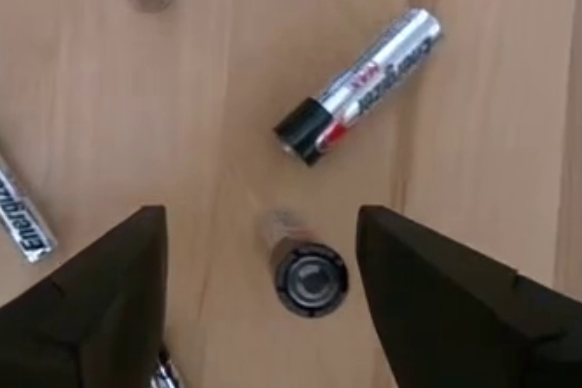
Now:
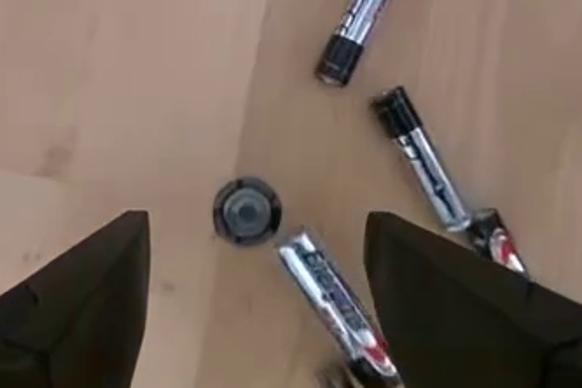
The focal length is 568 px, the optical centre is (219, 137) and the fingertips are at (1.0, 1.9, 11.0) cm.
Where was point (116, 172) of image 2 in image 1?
out of view
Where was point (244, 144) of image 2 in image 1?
out of view
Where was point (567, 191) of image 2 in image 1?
[62, 87]
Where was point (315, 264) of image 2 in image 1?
out of view
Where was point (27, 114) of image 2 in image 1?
out of view
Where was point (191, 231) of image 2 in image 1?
out of view
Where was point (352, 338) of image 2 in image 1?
out of view
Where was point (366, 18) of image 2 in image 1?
out of view
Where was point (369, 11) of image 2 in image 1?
out of view
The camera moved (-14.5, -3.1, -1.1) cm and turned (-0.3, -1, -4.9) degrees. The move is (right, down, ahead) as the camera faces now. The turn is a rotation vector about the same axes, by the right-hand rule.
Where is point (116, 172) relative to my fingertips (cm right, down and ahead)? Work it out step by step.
Same point in image 1: out of view, so can't triangulate
Estimated depth: about 15.2 cm
Right of the camera = (x - centre x) * depth / focal length = (116 - 219) * 15.2 / 568 = -2.8 cm
Down from the camera = (y - centre y) * depth / focal length = (172 - 137) * 15.2 / 568 = 0.9 cm
From the fingertips = (right, down, depth) - fingertips = (-2.8, 0.9, 15.2) - (1.0, 1.9, 11.0) = (-3.8, -1.0, 4.2) cm
Would the fingertips close on that exact spot? no
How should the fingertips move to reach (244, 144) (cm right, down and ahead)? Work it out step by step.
Same point in image 1: out of view, so can't triangulate
Estimated depth: about 15.3 cm
Right of the camera = (x - centre x) * depth / focal length = (244 - 219) * 15.3 / 568 = 0.7 cm
Down from the camera = (y - centre y) * depth / focal length = (144 - 137) * 15.3 / 568 = 0.2 cm
From the fingertips = (right, down, depth) - fingertips = (0.7, 0.2, 15.3) - (1.0, 1.9, 11.0) = (-0.3, -1.7, 4.3) cm
Would the fingertips close on that exact spot? no
